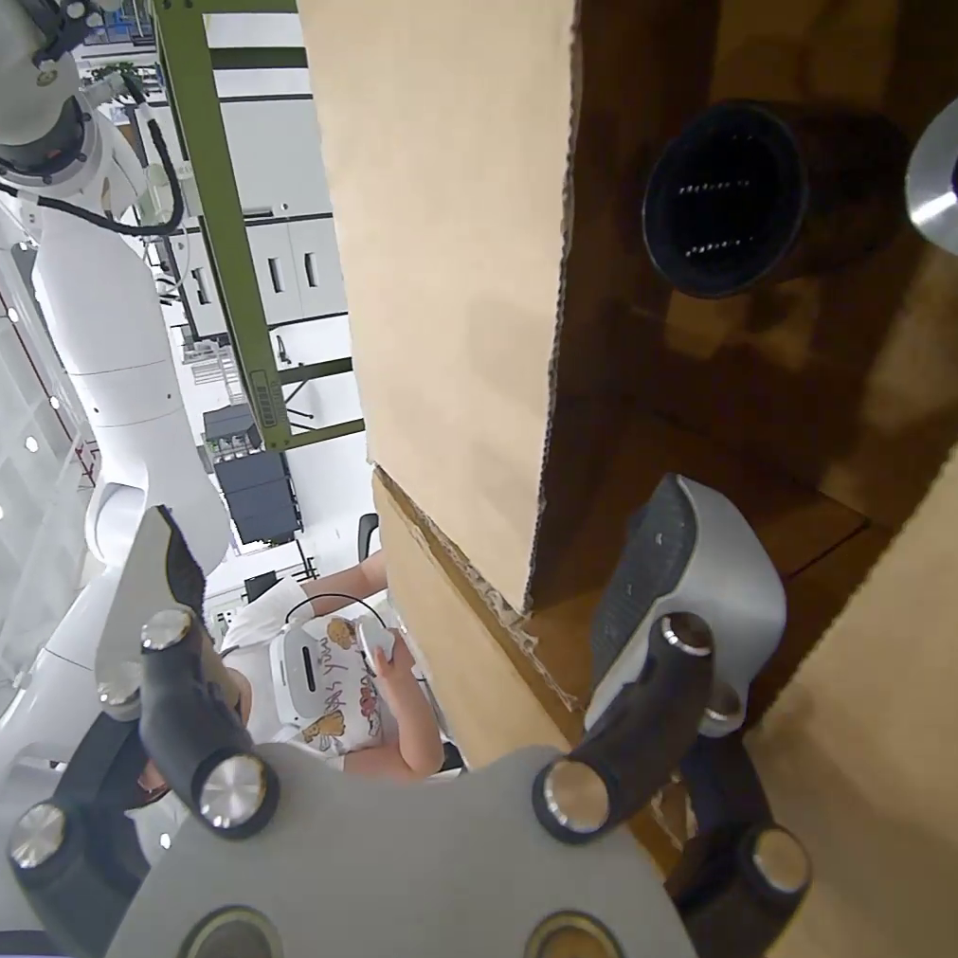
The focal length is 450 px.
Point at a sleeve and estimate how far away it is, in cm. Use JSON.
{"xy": [263, 616], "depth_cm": 89.9}
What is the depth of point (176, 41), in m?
0.477
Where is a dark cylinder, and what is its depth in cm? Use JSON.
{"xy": [761, 192], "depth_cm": 11.2}
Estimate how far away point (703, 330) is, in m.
0.204
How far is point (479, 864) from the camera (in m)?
0.049
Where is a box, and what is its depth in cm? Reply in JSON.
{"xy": [866, 407], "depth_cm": 15.3}
